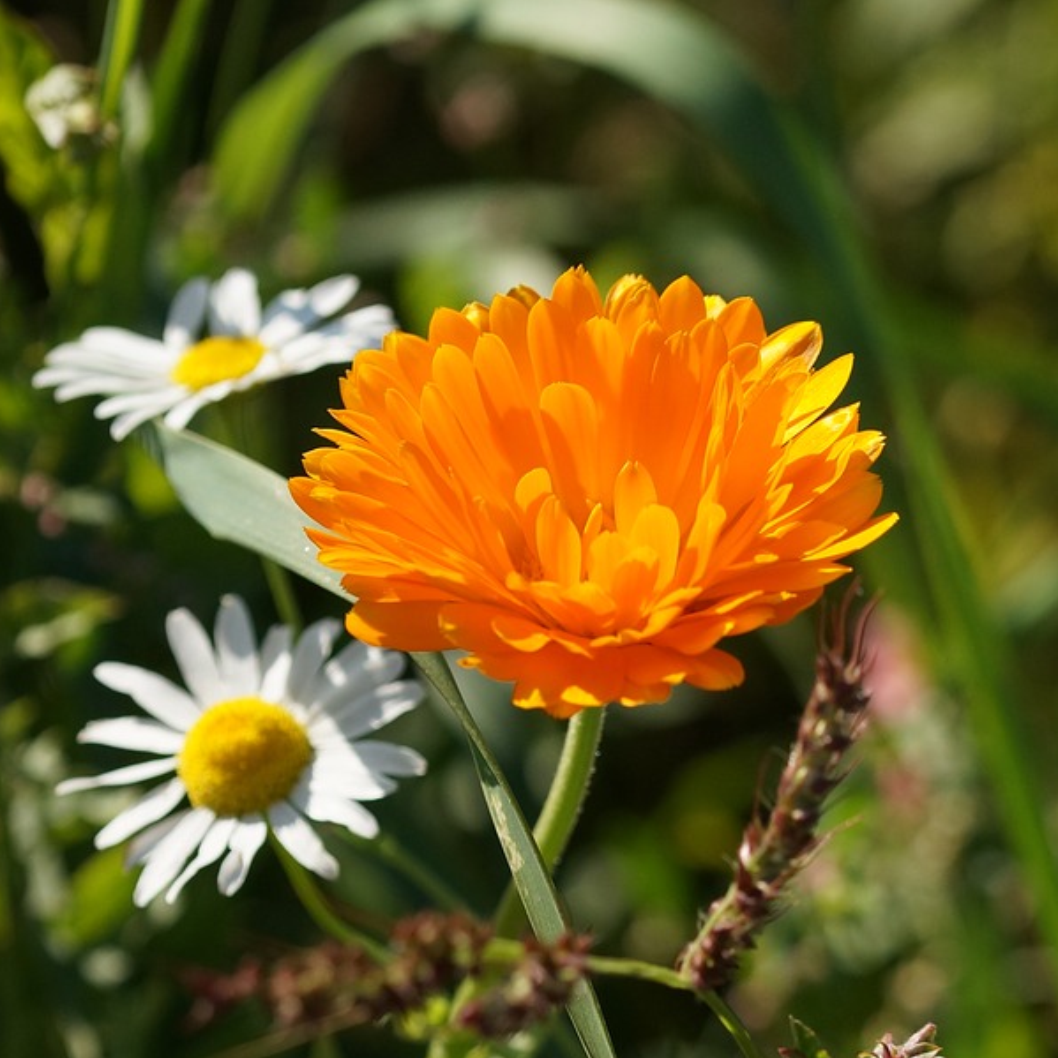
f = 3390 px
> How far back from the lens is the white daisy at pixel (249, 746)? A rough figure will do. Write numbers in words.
Three hundred twenty-two millimetres.
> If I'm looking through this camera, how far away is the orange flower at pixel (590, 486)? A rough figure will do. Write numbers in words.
Three hundred sixteen millimetres.
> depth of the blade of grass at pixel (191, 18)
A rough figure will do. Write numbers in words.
Four hundred twenty-five millimetres.
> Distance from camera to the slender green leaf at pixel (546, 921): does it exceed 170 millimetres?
Yes.
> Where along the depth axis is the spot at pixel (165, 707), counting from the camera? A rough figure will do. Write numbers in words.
Three hundred thirty-two millimetres.
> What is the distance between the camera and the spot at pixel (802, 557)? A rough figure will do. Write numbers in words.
Two hundred ninety-four millimetres.
